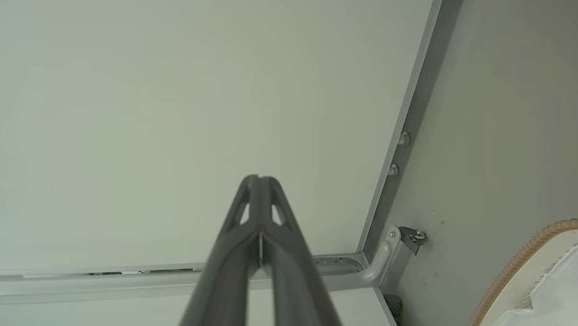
Q1. What depth would a depth sensor at the camera report for the spot at pixel [363, 115]? No need to be exact. Tell me briefly.
A1. 75 centimetres, roughly.

Q2. What's the straight distance from the spot at pixel [358, 220] over to the spot at pixel [395, 17]? No need to be exact. Tell me briefly.
A2. I'd say 55 centimetres.

Q3. How far away from the viewer does the spot at pixel [353, 99] sit? No need to be exact. Tell me briefly.
A3. I'd say 72 centimetres.

Q4. Say whether the spot at pixel [422, 261] sits closer to the lens than the spot at pixel [395, 17] does. Return a boolean.
A4. false

Q5. Find the depth of the spot at pixel [358, 220]. No need to be exact. Tell me briefly.
A5. Around 94 centimetres.

Q6. Would you say the spot at pixel [419, 4] sits under 50 centimetres away from the camera? Return a boolean.
A6. false

Q7. What's the depth to the spot at pixel [458, 73]? No need to be exact. Tell me briefly.
A7. Roughly 69 centimetres.

